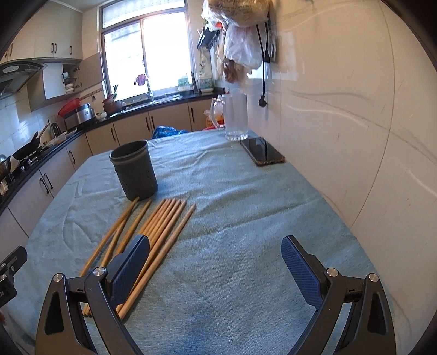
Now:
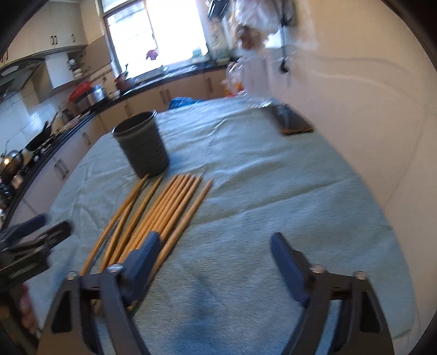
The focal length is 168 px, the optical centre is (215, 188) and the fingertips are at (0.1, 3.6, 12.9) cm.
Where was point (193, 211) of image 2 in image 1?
[179, 229]
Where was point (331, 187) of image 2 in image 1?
[298, 208]
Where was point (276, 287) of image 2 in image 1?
[252, 287]
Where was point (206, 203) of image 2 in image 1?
[191, 222]
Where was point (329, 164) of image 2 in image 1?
[297, 189]
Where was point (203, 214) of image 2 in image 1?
[189, 231]
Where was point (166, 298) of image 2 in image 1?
[159, 300]
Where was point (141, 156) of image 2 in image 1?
[132, 181]
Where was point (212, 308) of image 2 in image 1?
[200, 305]
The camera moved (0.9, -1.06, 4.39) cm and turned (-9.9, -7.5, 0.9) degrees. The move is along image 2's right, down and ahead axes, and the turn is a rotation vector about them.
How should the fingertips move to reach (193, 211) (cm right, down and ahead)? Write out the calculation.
Same point in image 1: (179, 229)
Lens distortion: too large to triangulate
Estimated depth ≈ 21.1 cm
Right of the camera = (x - centre x) · depth / focal length = (193 - 215) · 21.1 / 168 = -2.8 cm
Down from the camera = (y - centre y) · depth / focal length = (211 - 188) · 21.1 / 168 = 2.9 cm
From the fingertips = (right, down, depth) - fingertips = (-2.8, 2.9, 21.1) - (0.1, 3.6, 12.9) = (-2.9, -0.7, 8.2) cm
Between the fingers? no
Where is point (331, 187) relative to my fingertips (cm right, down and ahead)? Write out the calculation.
Same point in image 1: (298, 208)
Lens distortion: too large to triangulate
Estimated depth ≈ 19.5 cm
Right of the camera ≈ 16.3 cm
Down from the camera ≈ -0.2 cm
From the fingertips = (right, down, depth) - fingertips = (16.3, -0.2, 19.5) - (0.1, 3.6, 12.9) = (16.2, -3.8, 6.6) cm
Between the fingers? no
